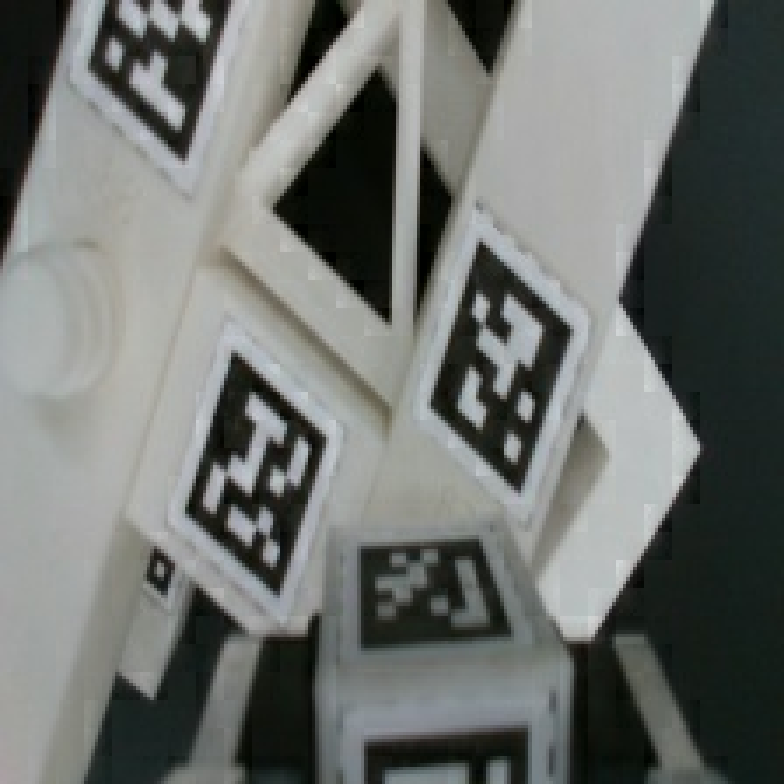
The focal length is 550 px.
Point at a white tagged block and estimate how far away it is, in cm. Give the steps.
Position in the image: (257, 446)
Endpoints: (155, 425), (366, 490)
Size in pixels = √((366 − 155)² + (490 − 425)²) = 221 px
Actual size ≈ 4.1 cm
Distance from the camera = focal length × actual size / size in pixels = 550 × 4.1 / 221 = 10.2 cm
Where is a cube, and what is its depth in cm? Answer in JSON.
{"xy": [411, 680], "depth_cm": 6.4}
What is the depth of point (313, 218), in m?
0.188
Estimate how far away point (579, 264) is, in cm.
10.5
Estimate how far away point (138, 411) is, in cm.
10.8
